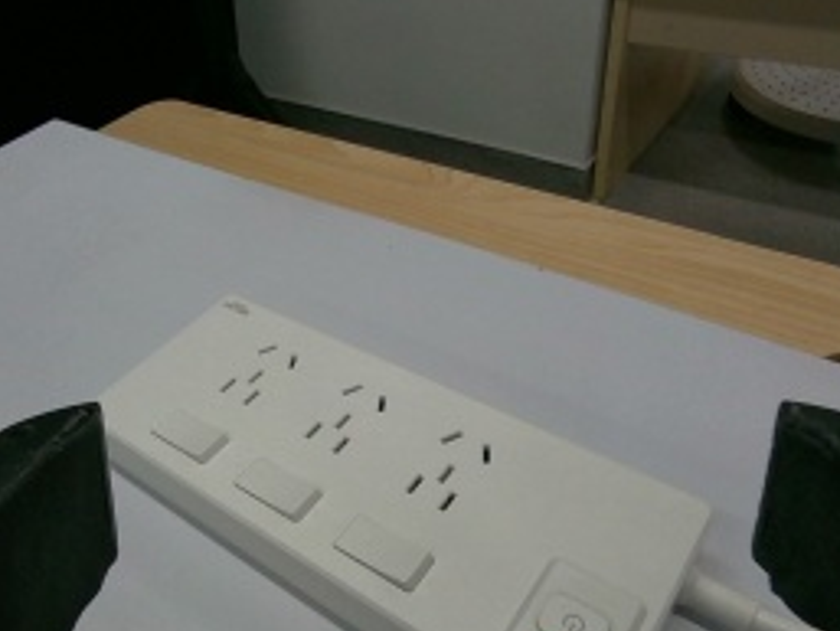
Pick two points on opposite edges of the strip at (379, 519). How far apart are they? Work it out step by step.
Real span ~ 8.9 cm
Edge pixels: (331, 617), (446, 389)
Span in the image = sqrt((446 - 331)**2 + (617 - 389)**2) = 255 px
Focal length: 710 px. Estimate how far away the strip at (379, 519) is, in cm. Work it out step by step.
Distance from the camera = focal length * real span / span in the image = 710 * 8.9 / 255 = 24.8 cm
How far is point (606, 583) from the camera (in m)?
0.20
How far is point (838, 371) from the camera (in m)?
0.28
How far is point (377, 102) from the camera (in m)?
1.58
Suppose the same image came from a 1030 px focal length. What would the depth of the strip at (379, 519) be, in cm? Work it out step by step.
Distance from the camera = focal length * real span / span in the image = 1030 * 8.9 / 255 = 35.9 cm
